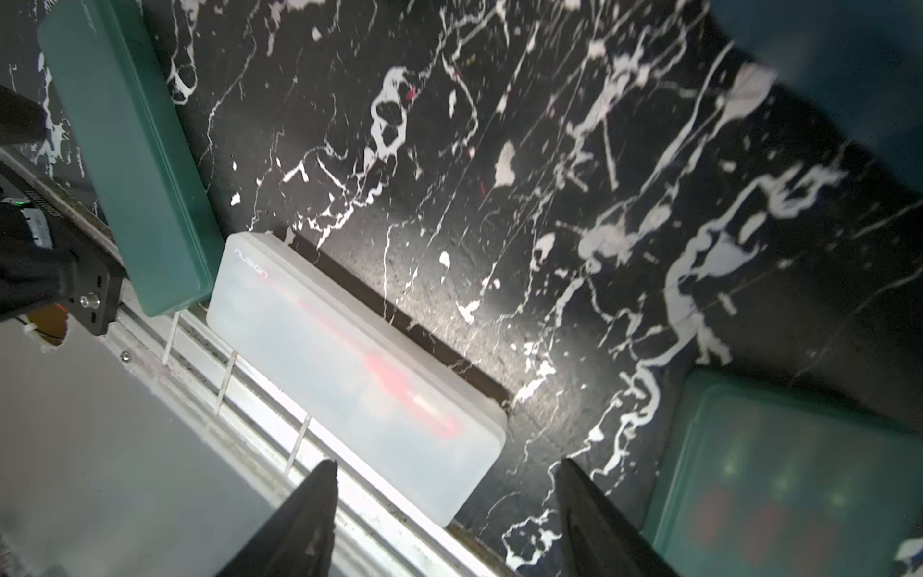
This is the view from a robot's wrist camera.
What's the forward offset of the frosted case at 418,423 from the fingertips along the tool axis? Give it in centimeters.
6.3
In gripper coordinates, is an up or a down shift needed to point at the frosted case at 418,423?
down
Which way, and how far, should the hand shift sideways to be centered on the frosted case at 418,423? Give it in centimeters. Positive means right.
-1.7
